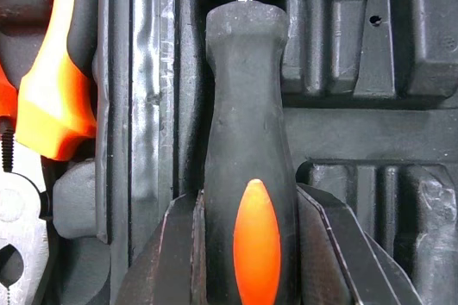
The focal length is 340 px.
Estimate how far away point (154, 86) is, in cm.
9.5
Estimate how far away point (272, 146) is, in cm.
8.0
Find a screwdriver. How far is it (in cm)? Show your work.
Position in the image: (246, 140)
Edges: (203, 186), (295, 183)
Size in pixels = √((295 − 203)² + (186 − 183)²) = 92 px
Physical size ≈ 2.2 cm
Depth = focal length × physical size ÷ size in pixels = 340 × 2.2 ÷ 92 = 8.1 cm
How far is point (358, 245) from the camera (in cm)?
6.5
